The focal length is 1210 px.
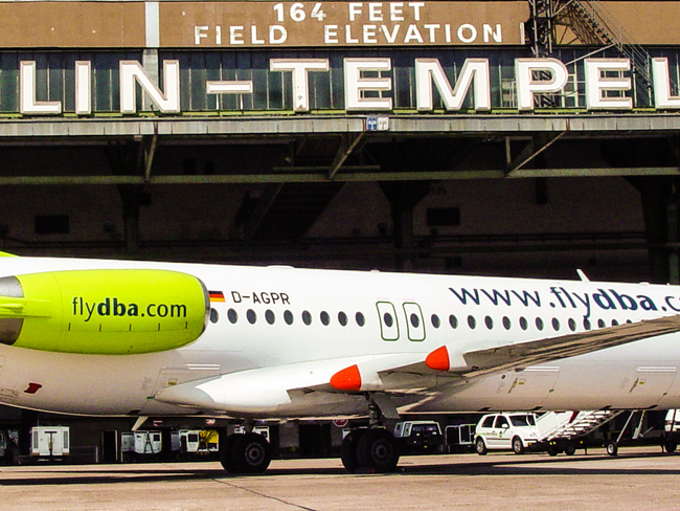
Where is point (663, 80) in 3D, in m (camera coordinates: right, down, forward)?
(10.29, -5.61, 39.27)

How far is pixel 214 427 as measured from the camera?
24778 millimetres

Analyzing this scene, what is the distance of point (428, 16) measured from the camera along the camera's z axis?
50.1 meters

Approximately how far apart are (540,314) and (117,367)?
10101mm

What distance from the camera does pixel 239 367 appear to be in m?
22.9

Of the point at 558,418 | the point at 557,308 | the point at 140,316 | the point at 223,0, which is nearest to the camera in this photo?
the point at 140,316

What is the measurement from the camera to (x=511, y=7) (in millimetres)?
50707

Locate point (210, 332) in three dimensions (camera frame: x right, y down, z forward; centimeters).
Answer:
(-239, 142, 2237)

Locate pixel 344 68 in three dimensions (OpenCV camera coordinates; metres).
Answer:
(0.14, -5.77, 37.31)

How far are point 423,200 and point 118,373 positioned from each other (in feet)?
96.2

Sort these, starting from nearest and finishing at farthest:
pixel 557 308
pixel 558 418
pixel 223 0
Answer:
pixel 557 308 → pixel 558 418 → pixel 223 0

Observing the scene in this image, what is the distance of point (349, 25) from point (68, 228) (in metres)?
14.1

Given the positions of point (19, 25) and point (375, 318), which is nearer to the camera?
point (375, 318)

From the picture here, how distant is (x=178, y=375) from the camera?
22270mm

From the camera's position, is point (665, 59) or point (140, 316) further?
point (665, 59)

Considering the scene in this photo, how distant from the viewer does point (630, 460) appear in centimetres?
3079

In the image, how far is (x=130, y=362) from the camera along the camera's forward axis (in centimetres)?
2150

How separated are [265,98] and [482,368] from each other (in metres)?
18.8

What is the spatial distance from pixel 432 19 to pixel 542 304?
2528cm

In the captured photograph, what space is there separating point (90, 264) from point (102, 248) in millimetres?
26173

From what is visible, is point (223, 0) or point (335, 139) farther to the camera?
point (223, 0)

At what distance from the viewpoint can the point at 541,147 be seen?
1533 inches

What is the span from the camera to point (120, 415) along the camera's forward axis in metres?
22.6
